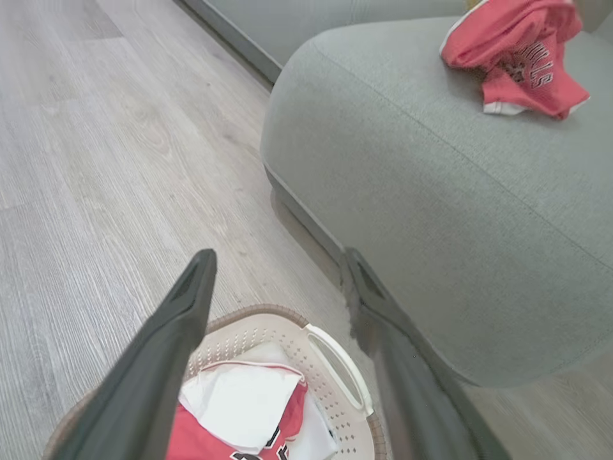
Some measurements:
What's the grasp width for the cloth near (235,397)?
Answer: 4.2 inches
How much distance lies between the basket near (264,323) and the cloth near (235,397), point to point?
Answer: 3.4 inches
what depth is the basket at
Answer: 15.3 inches
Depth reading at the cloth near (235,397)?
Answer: 14.0 inches
